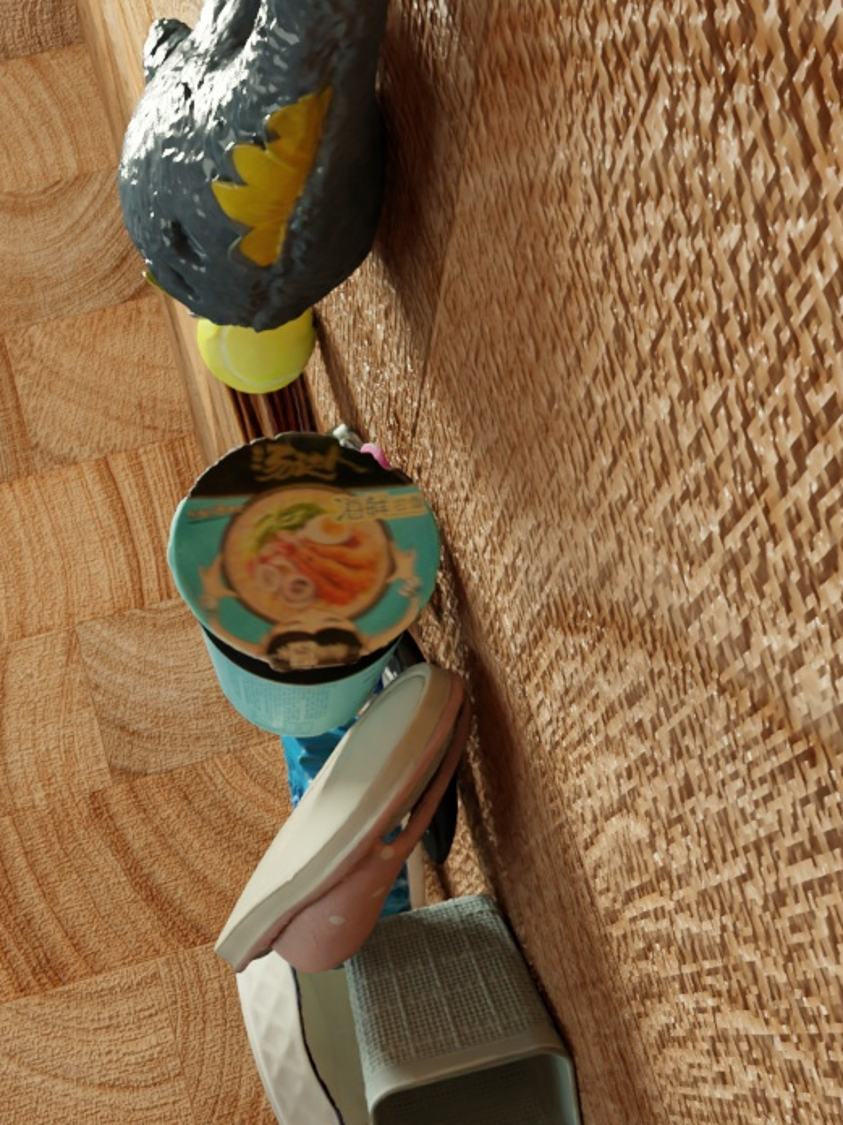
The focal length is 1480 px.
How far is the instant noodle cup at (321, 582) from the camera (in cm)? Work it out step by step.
Edges: (304, 432), (304, 737)
Real size parallel to the image plane ≈ 13.5 cm
Size in the image = 737 - 432 = 305 px
Distance = focal length × real size / size in the image = 1480 × 13.5 / 305 = 65.5 cm
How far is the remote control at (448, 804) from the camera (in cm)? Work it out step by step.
Edges: (407, 633), (448, 856)
Real size parallel to the image plane ≈ 11.3 cm
Size in the image = √((448 - 407)² + (856 - 633)²) = 227 px
Distance = focal length × real size / size in the image = 1480 × 11.3 / 227 = 73.7 cm
